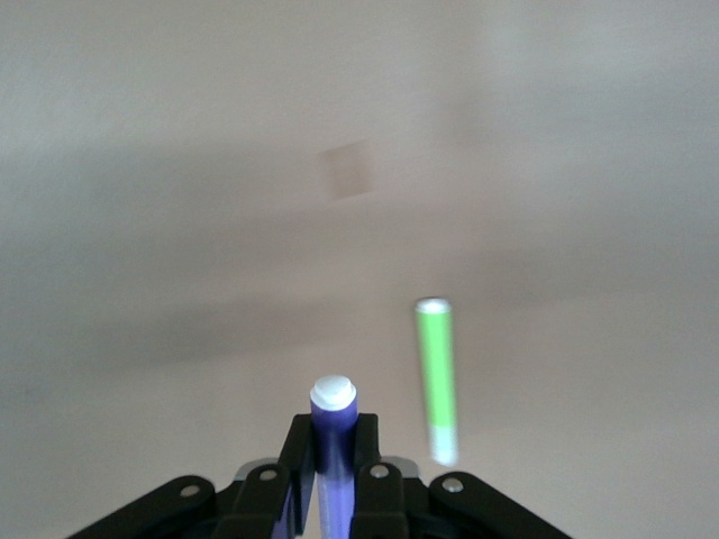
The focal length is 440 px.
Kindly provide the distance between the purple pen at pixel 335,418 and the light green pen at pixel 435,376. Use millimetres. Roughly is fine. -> 170mm
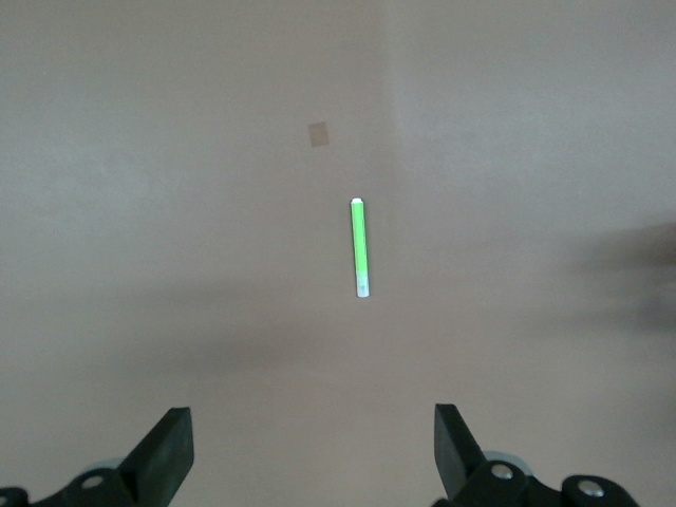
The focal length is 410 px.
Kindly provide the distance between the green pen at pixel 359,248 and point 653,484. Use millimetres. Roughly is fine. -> 543mm
